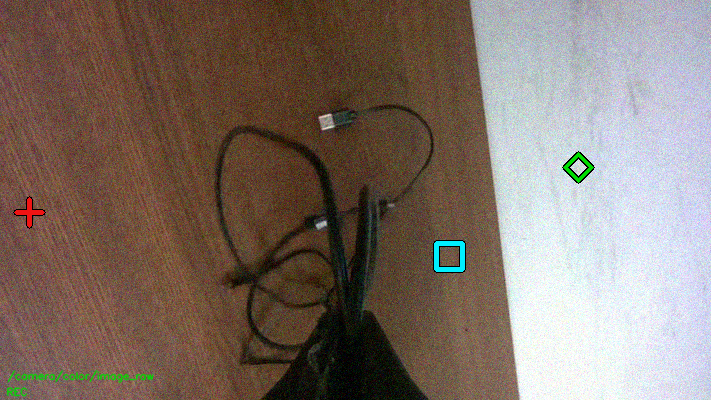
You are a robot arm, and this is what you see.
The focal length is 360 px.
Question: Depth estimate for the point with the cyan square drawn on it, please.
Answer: approximately 47.0 centimeters

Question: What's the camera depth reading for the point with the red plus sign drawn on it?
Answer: approximately 21.0 centimeters

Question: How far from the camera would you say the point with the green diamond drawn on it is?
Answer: approximately 43.8 centimeters

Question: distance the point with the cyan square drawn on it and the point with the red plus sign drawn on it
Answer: approximately 41.3 centimeters

